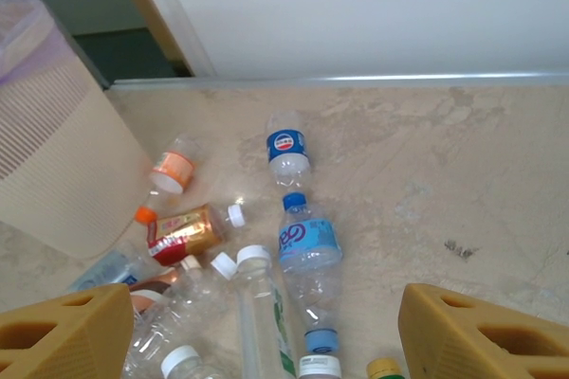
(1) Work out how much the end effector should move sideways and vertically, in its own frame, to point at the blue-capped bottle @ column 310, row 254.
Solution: Right: 4.8 cm, down: 20.0 cm.
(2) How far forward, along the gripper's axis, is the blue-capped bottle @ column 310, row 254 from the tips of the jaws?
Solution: About 25.6 cm.
